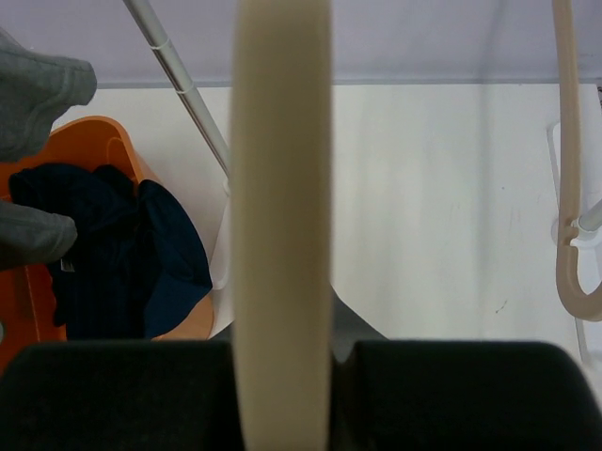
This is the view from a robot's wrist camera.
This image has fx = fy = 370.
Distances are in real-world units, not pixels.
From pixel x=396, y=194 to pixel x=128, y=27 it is 58.3 centimetres.
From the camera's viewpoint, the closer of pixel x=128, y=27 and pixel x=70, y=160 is pixel x=70, y=160.
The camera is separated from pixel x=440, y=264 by 54.8 centimetres.
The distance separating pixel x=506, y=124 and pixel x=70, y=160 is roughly 72.4 centimetres.
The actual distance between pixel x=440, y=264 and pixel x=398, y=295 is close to 8.0 centimetres.
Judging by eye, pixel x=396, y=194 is 60.3 centimetres from the camera.
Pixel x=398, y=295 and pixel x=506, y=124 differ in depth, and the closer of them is pixel x=398, y=295.
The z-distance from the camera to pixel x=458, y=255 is 54.9 centimetres.
